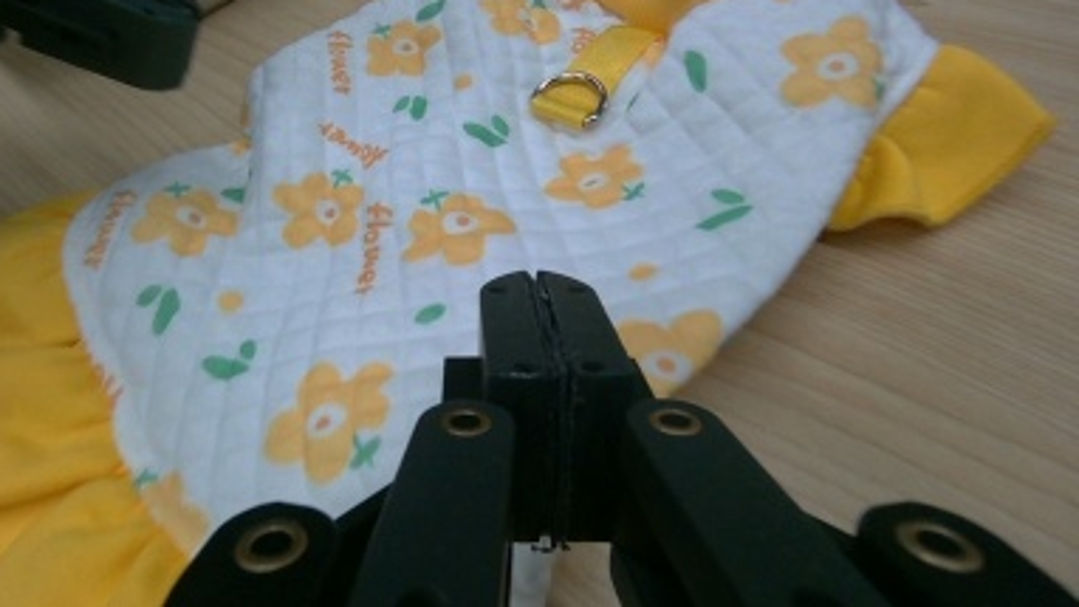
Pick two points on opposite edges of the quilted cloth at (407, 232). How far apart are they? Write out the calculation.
Real span: about 24.6 cm
Edge pixels: (89, 348), (933, 41)
Span in the image = sqrt((933 - 89)^2 + (348 - 41)^2) = 898 px
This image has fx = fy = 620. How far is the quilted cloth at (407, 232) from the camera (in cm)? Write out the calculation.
Distance from the camera = focal length * real span / span in the image = 620 * 24.6 / 898 = 17.0 cm
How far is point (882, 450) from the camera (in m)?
0.128
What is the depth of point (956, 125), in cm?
16.2
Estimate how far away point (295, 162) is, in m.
0.191
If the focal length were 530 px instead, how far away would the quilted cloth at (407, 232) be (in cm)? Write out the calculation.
Distance from the camera = focal length * real span / span in the image = 530 * 24.6 / 898 = 14.5 cm
